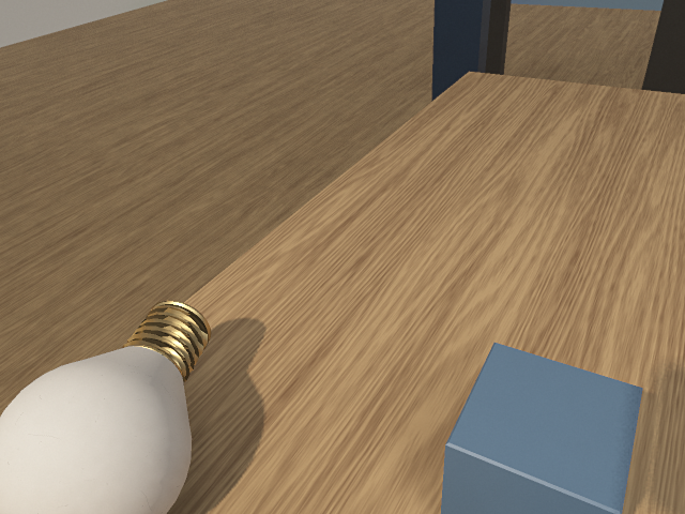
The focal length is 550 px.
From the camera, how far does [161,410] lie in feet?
0.533

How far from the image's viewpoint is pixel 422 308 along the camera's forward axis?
0.259 m

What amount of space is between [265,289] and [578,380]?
159 millimetres

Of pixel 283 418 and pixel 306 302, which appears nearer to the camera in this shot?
pixel 283 418

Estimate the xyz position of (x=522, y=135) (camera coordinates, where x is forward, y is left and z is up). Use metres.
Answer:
(0.409, -0.133, 0.090)

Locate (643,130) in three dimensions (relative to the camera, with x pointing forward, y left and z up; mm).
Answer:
(403, -219, 92)

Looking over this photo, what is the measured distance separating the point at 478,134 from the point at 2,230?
6.423 ft

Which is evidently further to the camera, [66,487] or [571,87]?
[571,87]

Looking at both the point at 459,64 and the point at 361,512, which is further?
the point at 459,64

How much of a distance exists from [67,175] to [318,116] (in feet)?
3.626

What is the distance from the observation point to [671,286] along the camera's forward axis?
0.854 feet

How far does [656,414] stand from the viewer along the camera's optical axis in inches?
7.98

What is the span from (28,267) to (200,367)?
1732mm

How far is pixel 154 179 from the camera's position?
215.6 centimetres

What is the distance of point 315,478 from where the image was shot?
191 mm

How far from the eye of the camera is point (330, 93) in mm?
2834

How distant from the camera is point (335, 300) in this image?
268 millimetres
